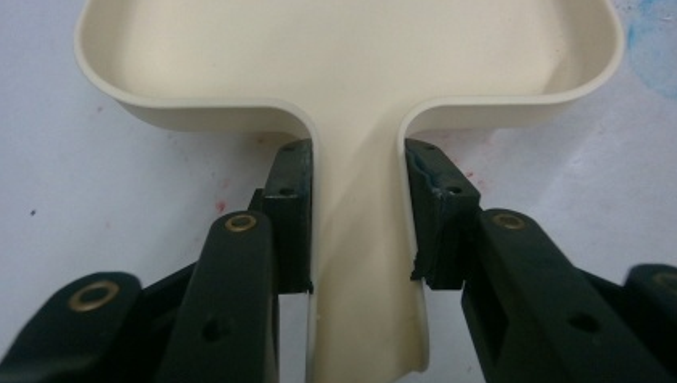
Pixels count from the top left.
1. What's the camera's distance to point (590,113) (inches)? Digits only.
5.8
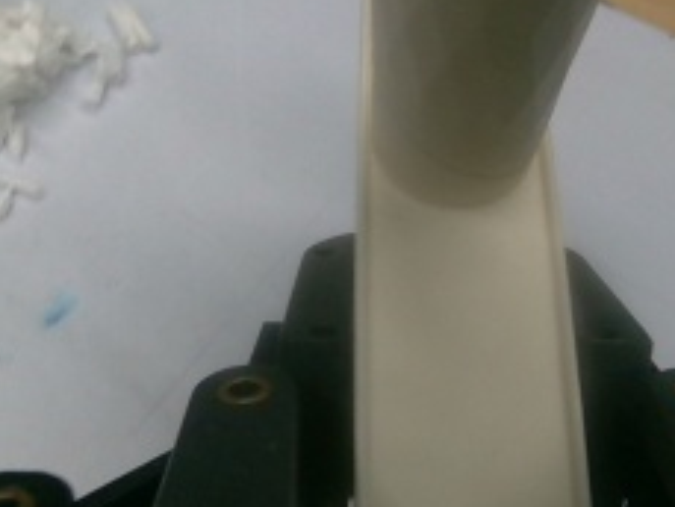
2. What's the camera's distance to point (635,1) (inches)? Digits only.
13.1
